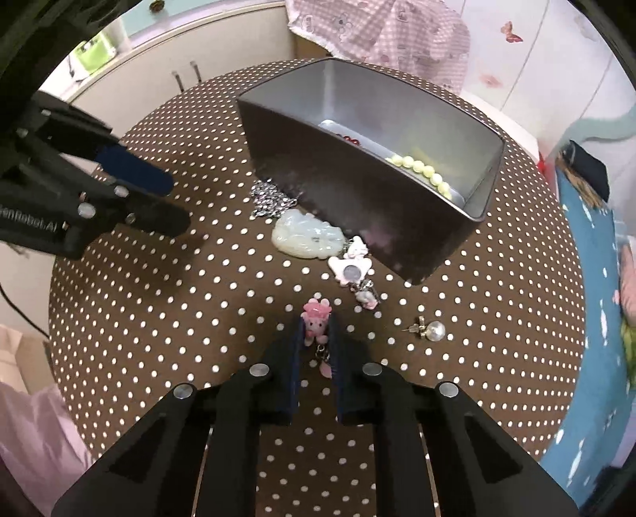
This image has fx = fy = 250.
Depth estimate for point (394, 391), please. Use a full sentence.
Point (394, 391) has a depth from the camera of 2.6 inches.
Estimate the camera's range to point (193, 229). Use a full sentence.
Point (193, 229) appears at a camera distance of 6.1 inches.
am i right that point (177, 344) is further from camera than point (200, 221)
no
So how much further back is point (234, 68) than point (200, 305), then? Use a full sentence.
The depth gap between point (200, 305) and the farther point (234, 68) is 20.3 inches.
distance camera point (441, 235)
Use a full sentence.
The camera sees point (441, 235) at a depth of 3.8 inches.
